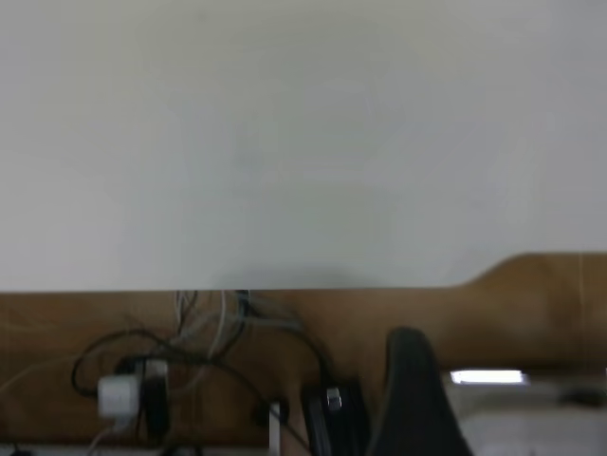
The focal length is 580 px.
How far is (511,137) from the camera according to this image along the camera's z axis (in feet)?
1.462

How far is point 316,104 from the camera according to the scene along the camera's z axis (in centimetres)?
46.0

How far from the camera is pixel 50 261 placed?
472 millimetres

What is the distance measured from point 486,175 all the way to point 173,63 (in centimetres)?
26.3

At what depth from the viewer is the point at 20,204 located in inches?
18.77

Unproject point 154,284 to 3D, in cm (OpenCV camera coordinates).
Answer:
(-12.4, 3.9, 46.3)

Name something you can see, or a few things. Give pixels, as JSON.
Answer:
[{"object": "white plug", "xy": [119, 395]}]

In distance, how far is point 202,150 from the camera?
1.528 feet

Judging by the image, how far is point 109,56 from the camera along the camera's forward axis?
1.559 ft

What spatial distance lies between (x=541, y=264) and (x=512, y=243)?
0.041 m

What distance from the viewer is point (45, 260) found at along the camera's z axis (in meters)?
0.472

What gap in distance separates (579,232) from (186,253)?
30.1 centimetres

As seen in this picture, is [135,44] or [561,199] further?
[135,44]

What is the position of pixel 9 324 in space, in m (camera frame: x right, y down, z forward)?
(-0.261, 0.078, 0.509)

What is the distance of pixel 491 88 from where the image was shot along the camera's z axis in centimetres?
44.9

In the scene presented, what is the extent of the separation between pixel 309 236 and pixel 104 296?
0.185m
